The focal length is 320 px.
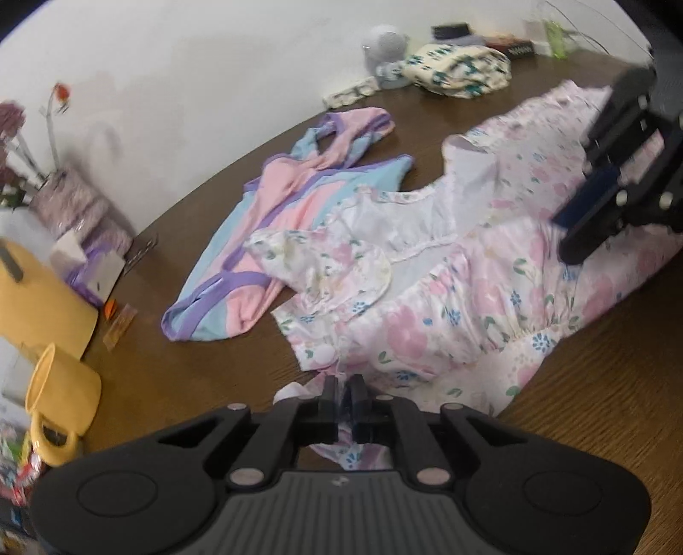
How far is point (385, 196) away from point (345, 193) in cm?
3.8

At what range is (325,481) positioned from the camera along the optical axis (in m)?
0.057

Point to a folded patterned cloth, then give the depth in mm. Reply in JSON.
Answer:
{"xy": [457, 71], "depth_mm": 337}

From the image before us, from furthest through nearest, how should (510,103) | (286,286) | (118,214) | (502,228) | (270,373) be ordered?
(118,214) > (510,103) > (286,286) > (270,373) > (502,228)

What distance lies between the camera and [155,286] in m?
0.366

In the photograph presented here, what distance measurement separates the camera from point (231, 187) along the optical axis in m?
0.457

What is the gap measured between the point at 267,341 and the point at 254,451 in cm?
15.8

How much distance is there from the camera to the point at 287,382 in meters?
0.196

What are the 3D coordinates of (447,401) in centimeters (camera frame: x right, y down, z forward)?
(5.2, 4.6, 14.6)

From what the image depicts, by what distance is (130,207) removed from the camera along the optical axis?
1.789 feet

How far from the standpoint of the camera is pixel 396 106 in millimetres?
410

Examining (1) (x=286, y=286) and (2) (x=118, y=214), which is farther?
(2) (x=118, y=214)

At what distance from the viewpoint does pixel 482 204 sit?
8.02 inches

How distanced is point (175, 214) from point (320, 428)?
560 mm

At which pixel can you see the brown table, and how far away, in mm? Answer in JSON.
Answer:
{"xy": [598, 419], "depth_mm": 108}

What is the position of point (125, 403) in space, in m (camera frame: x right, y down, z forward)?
(-0.217, 0.095, 0.255)

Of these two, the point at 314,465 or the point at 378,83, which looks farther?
the point at 378,83

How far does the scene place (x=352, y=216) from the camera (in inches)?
8.33

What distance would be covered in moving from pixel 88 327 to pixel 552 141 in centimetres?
63.5
